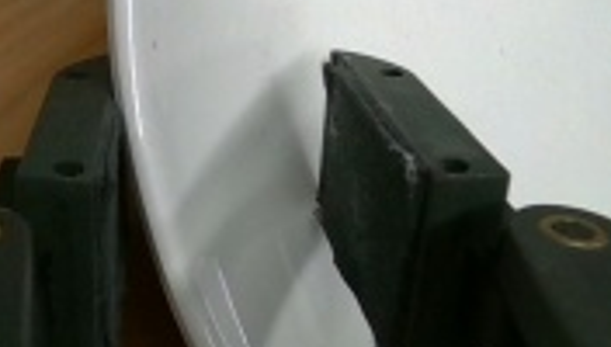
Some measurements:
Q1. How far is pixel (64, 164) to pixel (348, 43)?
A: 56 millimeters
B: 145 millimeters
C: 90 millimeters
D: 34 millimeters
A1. A: 56 millimeters

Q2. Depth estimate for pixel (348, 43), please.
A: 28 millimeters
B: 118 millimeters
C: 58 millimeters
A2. B: 118 millimeters

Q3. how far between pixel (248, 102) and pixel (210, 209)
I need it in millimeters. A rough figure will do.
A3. 16 millimeters

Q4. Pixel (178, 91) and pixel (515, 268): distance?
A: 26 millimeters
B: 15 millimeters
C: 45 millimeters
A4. C: 45 millimeters

